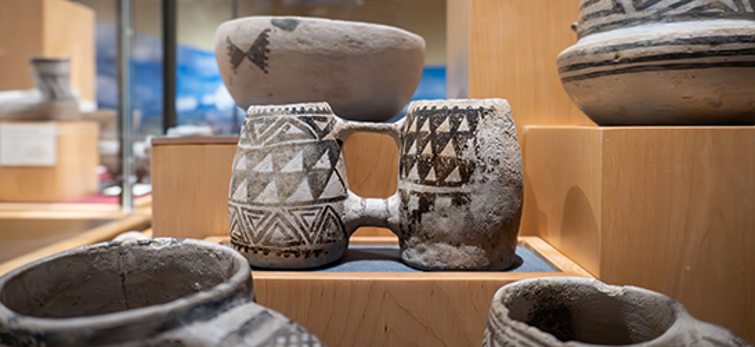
> For this image, determine the depth of the patterned pottery mug @ column 422, row 208.
57.6 centimeters
> What depth does the camera see the rough clay bowl @ column 321, row 64 at?
65.4 centimeters
> Does pixel column 610, row 264 fall at a range of less than 70 centimeters from the camera?
Yes
> Compute the depth of pixel column 275, row 65 in camera coordinates.
65.4 centimeters
> Compare pixel column 631, row 101 with pixel column 129, row 263: which one is closer to the camera?
Pixel column 129, row 263
> What's the distance between the rough clay bowl @ column 321, row 64 and the patterned pottery mug @ column 422, row 208?
16.7 centimeters
